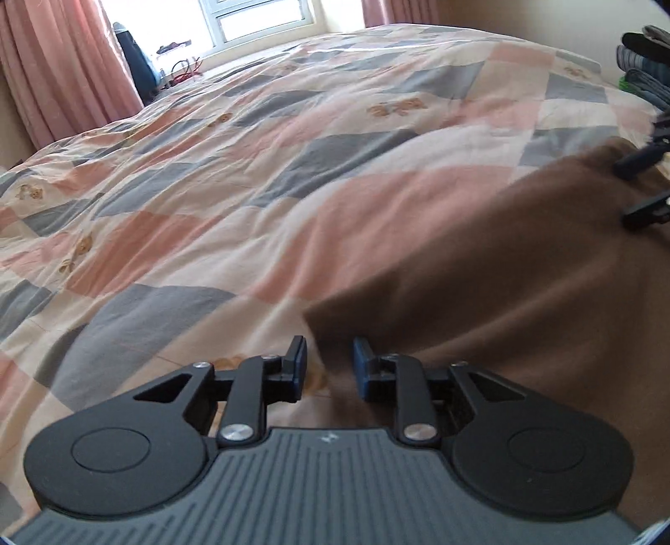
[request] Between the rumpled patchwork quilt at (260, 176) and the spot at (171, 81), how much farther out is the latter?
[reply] Seen from the camera, the spot at (171, 81) lies further off than the rumpled patchwork quilt at (260, 176) by about 136.9 cm.
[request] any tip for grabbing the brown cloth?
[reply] Pinch an edge, lift gently
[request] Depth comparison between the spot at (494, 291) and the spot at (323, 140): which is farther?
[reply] Depth comparison of the spot at (494, 291) and the spot at (323, 140): the farther is the spot at (323, 140).
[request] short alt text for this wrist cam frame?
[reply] Gripper over a bed with checked bedding
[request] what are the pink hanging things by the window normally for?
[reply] They're curtains, used to block light and give privacy.
